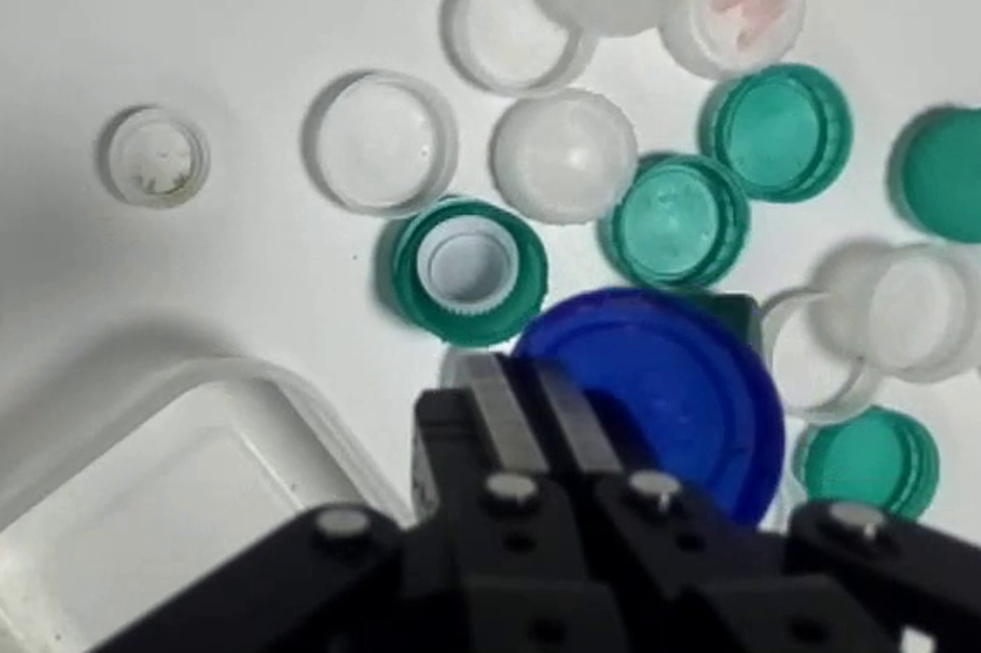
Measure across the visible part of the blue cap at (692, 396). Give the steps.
True size ≈ 3.6 cm
Edges: (569, 299), (780, 465)
Apparent size = √((780 - 569)² + (465 - 299)²) = 268 px
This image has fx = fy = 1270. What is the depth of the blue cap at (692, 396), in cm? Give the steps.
Depth = focal length · true size / apparent size = 1270 · 3.6 / 268 = 17.1 cm
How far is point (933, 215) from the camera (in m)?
0.370
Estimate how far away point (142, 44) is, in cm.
33.6
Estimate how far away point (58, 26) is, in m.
0.332
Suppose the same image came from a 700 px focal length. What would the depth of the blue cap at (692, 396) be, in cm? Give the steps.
Depth = focal length · true size / apparent size = 700 · 3.6 / 268 = 9.4 cm
